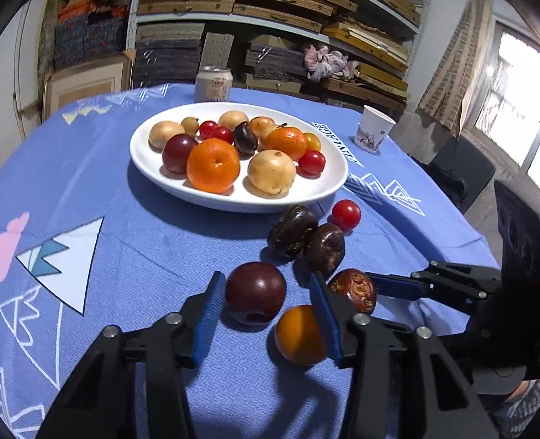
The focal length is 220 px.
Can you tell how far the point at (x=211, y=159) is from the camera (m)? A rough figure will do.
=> 0.16 metres
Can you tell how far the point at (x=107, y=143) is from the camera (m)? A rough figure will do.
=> 0.23 metres
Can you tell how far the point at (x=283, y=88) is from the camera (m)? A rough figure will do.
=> 1.19 metres
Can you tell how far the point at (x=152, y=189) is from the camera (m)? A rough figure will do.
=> 0.19 metres
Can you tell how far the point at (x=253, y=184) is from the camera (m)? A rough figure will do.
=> 0.22 metres
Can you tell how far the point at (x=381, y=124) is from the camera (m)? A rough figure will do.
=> 0.35 metres
